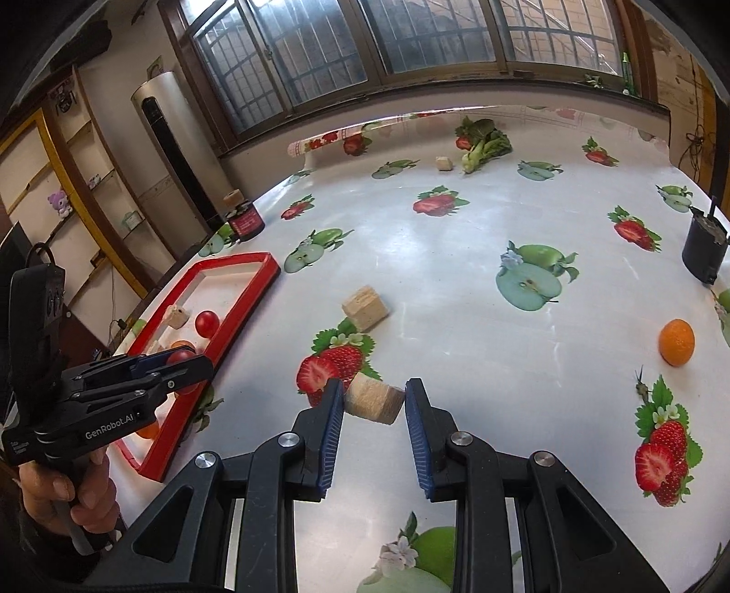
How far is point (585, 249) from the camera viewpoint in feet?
0.723

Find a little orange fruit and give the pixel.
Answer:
(676,342)

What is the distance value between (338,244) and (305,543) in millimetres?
319

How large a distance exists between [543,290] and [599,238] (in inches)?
4.63

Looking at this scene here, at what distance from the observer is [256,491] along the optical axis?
52 millimetres

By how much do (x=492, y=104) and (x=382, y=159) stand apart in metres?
0.842

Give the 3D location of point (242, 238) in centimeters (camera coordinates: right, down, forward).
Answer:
(-23.8, -14.0, 46.4)

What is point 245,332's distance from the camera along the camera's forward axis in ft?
0.947

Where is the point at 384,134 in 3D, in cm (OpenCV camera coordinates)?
(2.7, -39.9, 53.4)

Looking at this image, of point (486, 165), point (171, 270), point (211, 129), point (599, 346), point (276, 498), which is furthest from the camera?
point (211, 129)

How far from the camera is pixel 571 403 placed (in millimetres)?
143

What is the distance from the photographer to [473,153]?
1.252ft

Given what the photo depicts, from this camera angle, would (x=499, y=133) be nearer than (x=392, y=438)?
No

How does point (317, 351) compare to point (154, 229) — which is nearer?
point (317, 351)

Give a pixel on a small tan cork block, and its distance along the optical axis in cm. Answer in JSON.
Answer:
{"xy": [374, 401], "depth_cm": 11.1}

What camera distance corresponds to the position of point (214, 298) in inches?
14.16

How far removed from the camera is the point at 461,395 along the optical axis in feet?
0.577

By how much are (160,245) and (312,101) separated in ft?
4.898

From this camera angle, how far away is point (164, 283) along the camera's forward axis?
52.20 inches
